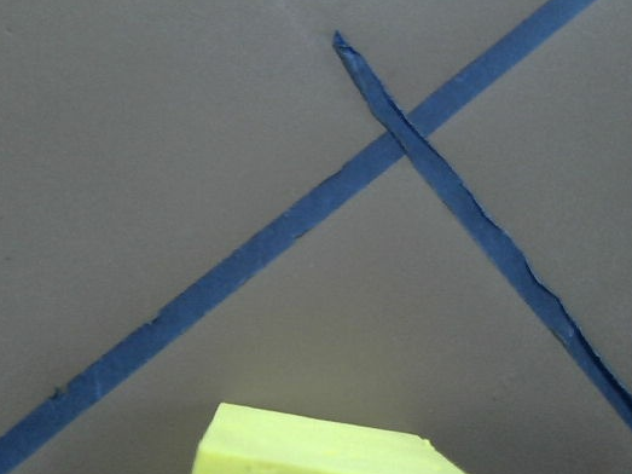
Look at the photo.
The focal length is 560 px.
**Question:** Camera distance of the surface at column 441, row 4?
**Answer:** 7.6 inches.

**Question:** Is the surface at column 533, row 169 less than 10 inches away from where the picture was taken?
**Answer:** Yes.

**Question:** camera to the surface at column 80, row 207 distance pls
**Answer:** 6.8 inches.

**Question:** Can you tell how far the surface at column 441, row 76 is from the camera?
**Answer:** 7.5 inches.

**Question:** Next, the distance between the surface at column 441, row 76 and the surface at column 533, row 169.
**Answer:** 1.7 inches.

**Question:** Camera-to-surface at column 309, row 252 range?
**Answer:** 7.0 inches.

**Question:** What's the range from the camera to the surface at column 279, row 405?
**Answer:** 6.7 inches.

